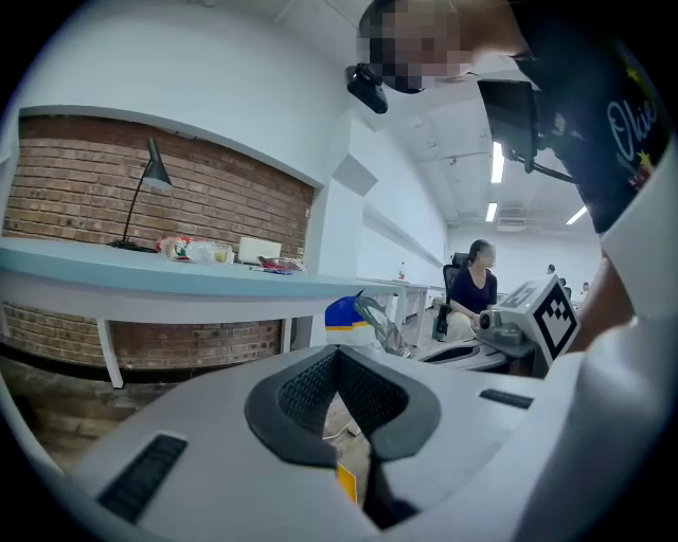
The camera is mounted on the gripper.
The range from the camera to the point at x=328, y=252 is 110.3 cm.
The distance from the camera to the point at x=446, y=164 is 242.5 cm.
Measured from the camera, the point at x=221, y=289 is 17.1 cm away.
The point at x=233, y=300 sits 20.2 cm from the camera.
The distance from the camera to the point at x=350, y=210 is 122.7 cm.
The straight-line distance between the point at x=298, y=175 and the point at x=350, y=210 is 47.2 cm.
The range from the camera to the point at x=298, y=175 is 99.2 cm.
The depth at the point at x=268, y=181 is 93.7 cm.
